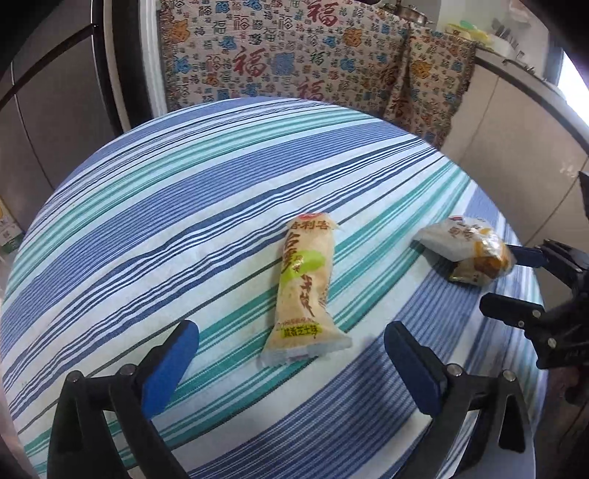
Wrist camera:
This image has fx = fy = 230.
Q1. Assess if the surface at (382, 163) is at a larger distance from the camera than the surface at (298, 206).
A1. Yes.

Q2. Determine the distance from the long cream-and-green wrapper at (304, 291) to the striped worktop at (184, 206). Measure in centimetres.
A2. About 12.3 cm.

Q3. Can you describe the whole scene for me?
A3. A table with a striped surface in blue, green and white fills most of the view, with a small packet lying in the middle. On the right, a black gripper is at another crinkled packet, while two dark fingers with blue pads reach in from the bottom. Behind the table there is a brown patterned fabric and part of a pale counter.

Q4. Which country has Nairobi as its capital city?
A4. Nairobi is the capital of Kenya.

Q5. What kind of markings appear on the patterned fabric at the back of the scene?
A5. Red characters and flower-like shapes

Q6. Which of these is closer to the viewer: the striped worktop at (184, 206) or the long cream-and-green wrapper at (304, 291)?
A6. The long cream-and-green wrapper.

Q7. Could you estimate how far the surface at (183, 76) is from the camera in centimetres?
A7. About 51.5 cm.

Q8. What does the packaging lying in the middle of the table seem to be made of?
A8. Thin, shiny plastic

